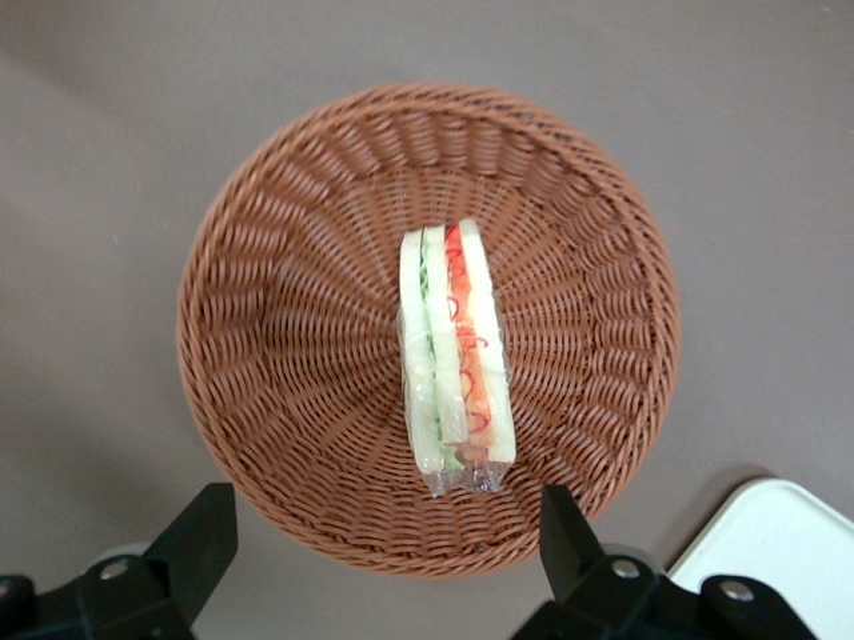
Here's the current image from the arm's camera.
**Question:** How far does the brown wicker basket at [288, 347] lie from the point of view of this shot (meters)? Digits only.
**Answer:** 0.345

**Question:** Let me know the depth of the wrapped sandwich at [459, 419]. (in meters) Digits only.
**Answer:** 0.235

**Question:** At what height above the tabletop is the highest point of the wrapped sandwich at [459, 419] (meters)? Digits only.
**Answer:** 0.132

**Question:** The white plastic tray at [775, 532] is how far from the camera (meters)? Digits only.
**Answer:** 0.371

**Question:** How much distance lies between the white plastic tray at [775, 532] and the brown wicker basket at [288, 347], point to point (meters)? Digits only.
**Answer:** 0.370

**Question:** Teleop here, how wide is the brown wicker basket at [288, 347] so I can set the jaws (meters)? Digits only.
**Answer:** 0.289

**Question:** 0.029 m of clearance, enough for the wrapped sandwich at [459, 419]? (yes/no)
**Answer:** No

